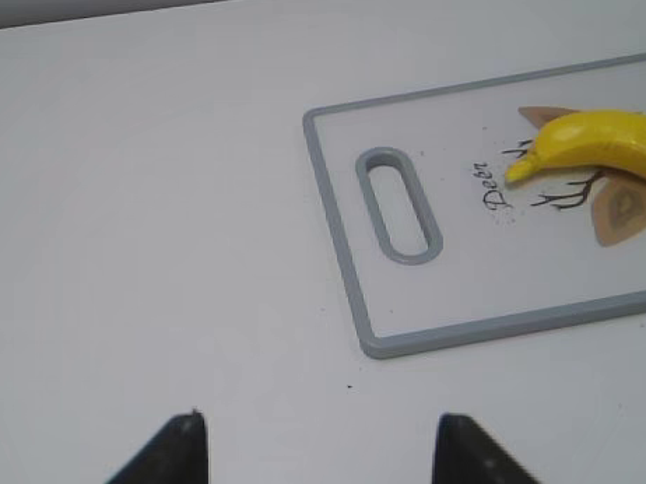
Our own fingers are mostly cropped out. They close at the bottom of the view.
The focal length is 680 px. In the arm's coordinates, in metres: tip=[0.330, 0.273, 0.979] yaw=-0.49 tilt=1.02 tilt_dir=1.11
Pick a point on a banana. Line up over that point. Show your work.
Banana: at (639, 158)
Going straight down, the gripper lands: below the image
Offset right in the image ≈ 0.198 m
Offset up in the image ≈ 0.285 m
Image right, in the arm's axes = (cos(yaw), sin(yaw)) = (cos(-0.49), sin(-0.49)) = (0.882, -0.471)
Image up, in the arm's axes = (-sin(yaw), cos(yaw)) = (0.471, 0.882)
Move = offset right * image right + offset up * image up = 0.198 * (0.882, -0.471) + 0.285 * (0.471, 0.882) = (0.309, 0.158) m
Target = tip + move = (0.330, 0.273) + (0.309, 0.158) = (0.639, 0.431) m
Distance to move = sqrt(0.309^2 + 0.158^2) = 0.347 m
Lined up before the move (within 0.02 m)? 0.347 >= 0.02, so no
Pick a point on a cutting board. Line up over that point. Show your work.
Cutting board: at (346, 221)
Going straight down, the gripper lands: below the image
Offset right in the image ≈ 0.012 m
Offset up in the image ≈ 0.264 m
Image right, in the arm's axes = (cos(yaw), sin(yaw)) = (cos(-0.49), sin(-0.49)) = (0.882, -0.471)
Image up, in the arm's axes = (-sin(yaw), cos(yaw)) = (0.471, 0.882)
Move = offset right * image right + offset up * image up = 0.012 * (0.882, -0.471) + 0.264 * (0.471, 0.882) = (0.135, 0.227) m
Target = tip + move = (0.330, 0.273) + (0.135, 0.227) = (0.465, 0.500) m
Distance to move = sqrt(0.135^2 + 0.227^2) = 0.264 m
Lined up before the move (within 0.02 m)? 0.264 >= 0.02, so no
